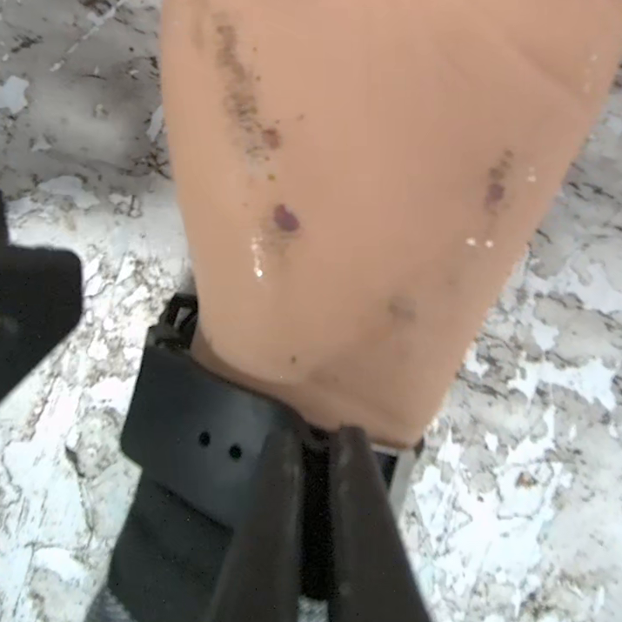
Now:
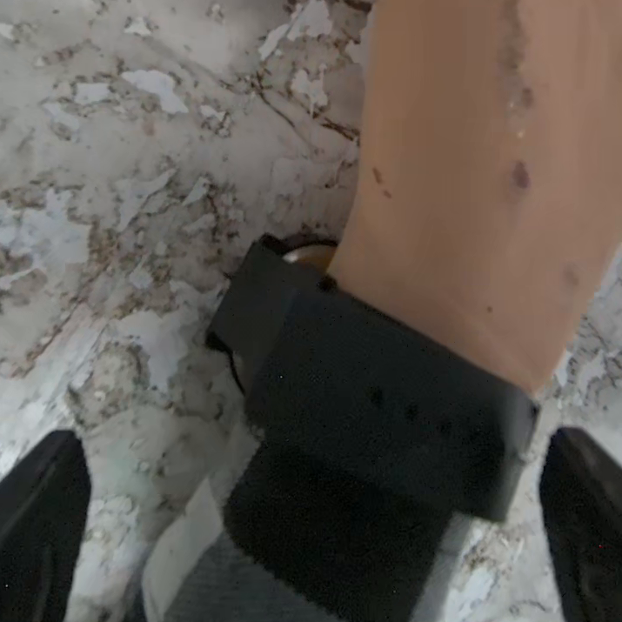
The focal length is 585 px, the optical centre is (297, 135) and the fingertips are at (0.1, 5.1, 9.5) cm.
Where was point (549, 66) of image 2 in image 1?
[298, 97]
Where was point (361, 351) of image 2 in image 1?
[182, 399]
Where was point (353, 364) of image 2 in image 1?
[178, 411]
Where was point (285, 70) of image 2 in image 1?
[170, 144]
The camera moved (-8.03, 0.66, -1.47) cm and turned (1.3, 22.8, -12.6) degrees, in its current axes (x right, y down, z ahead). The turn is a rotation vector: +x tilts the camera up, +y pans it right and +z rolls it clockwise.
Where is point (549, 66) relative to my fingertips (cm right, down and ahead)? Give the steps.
Same point in image 1: (298, 97)
Lens distortion: small
Without the rotation = (298, 97) rotated by (-1.3, -22.8, 12.6) degrees = (62, 82)
Disparity in x = 62 − 549 = -487 px
Pixels from centre = 62 − 297 = -235 px
Depth = (focal length × move right − pixels from centre × move ahead) / disparity = (585 × (-8.03) − (-235) × (-1.47)) / (-487) = (-4697.55 − 345.45) / (-487) = -5043 / (-487) = 10.4 cm
Right of the camera = (x − centre x) × depth / focal length = (549 − 297) × 10.4 / 585 = 4.5 cm
Down from the camera = (y − centre y) × depth / focal length = (66 − 135) × 10.4 / 585 = -1.2 cm
From the fingertips = (right, down, depth) − fingertips = (4.5, -1.2, 10.4) − (0.1, 5.1, 9.5) = (4.4, -6.3, 0.9) cm
Between the fingers? no
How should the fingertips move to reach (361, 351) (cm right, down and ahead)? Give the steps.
Same point in image 1: (182, 399)
Lens distortion: small
Without the rotation = (182, 399) rotated by (-1.3, -22.8, 12.6) degrees = (-173, 405)
Disparity in x = -173 − 361 = -534 px
Pixels from centre = -173 − 297 = -470 px
Depth = (focal length × move right − pixels from centre × move ahead) / disparity = (585 × (-8.03) − (-470) × (-1.47)) / (-534) = (-4697.55 − 690.9) / (-534) = -5388.45 / (-534) = 10.1 cm
Right of the camera ≈ 1.1 cm
Down from the camera ≈ 3.5 cm
From the fingertips = (right, down, depth) − fingertips = (1.1, 3.5, 10.1) − (0.1, 5.1, 9.5) = (1.0, -1.6, 0.6) cm
Between the fingers? maybe
